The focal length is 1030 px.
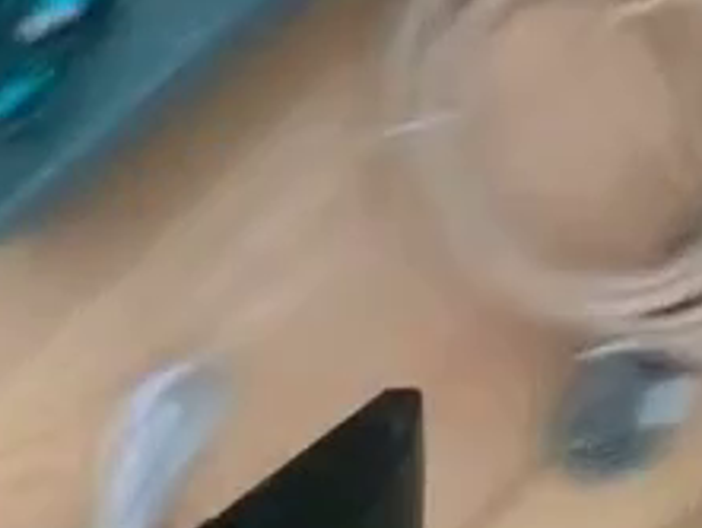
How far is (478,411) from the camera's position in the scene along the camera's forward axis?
34.6 centimetres

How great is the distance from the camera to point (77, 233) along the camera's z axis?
0.358 m

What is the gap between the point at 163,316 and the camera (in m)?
0.356

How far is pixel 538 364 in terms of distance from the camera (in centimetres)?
34.4

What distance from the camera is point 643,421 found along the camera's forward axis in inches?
13.35

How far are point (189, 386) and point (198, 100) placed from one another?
0.314ft

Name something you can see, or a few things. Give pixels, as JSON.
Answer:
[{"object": "small white cable", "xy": [157, 453]}]

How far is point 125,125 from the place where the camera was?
1.088 ft

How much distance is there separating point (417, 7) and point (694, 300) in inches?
5.37

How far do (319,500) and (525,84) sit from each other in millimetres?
281

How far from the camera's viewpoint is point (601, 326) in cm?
34.1

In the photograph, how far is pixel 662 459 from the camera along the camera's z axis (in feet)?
1.115

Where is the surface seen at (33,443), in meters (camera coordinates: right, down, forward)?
(-0.104, 0.060, 0.361)

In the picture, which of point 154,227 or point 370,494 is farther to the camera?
point 154,227

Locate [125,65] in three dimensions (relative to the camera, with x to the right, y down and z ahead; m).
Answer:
(-0.072, -0.065, 0.350)

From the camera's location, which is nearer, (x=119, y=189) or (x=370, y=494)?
(x=370, y=494)

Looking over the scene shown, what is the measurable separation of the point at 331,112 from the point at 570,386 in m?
0.122
